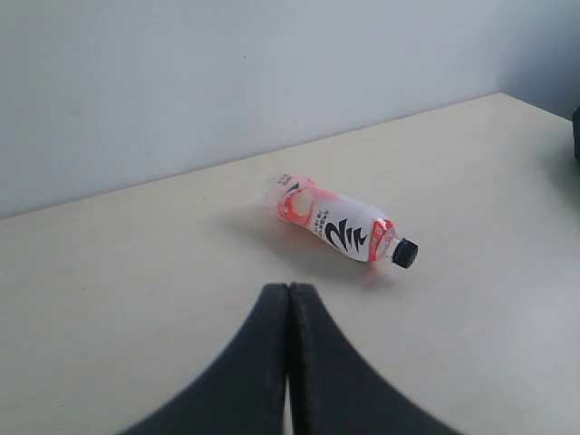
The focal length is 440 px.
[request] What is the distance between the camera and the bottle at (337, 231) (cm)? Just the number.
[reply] 51.4
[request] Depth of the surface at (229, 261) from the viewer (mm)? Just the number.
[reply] 530
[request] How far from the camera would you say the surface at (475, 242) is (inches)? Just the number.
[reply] 22.6
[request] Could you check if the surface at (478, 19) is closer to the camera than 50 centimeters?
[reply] no
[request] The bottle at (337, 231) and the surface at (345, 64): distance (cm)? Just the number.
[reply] 34.1
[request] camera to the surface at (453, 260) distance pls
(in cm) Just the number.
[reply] 54.5
